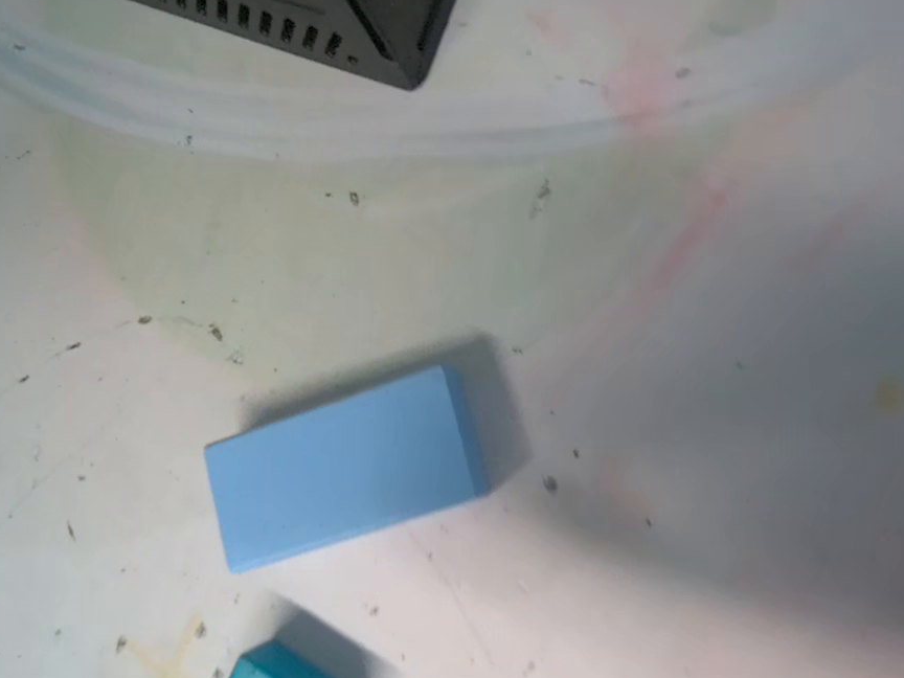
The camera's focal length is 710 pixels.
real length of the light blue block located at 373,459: 62 mm
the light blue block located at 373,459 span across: 28 mm
